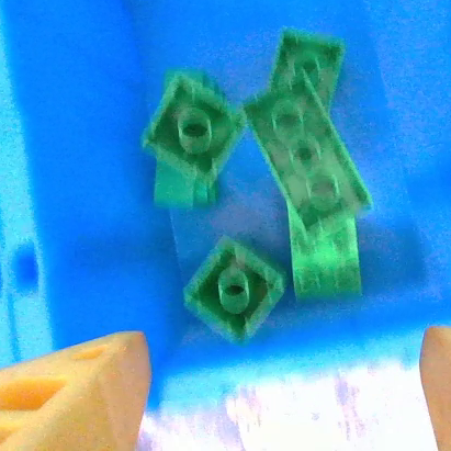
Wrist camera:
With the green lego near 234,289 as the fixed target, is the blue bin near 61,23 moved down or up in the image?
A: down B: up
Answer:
A
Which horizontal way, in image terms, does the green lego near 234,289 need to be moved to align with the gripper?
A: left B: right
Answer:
B
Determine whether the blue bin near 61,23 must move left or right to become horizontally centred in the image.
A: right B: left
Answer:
A
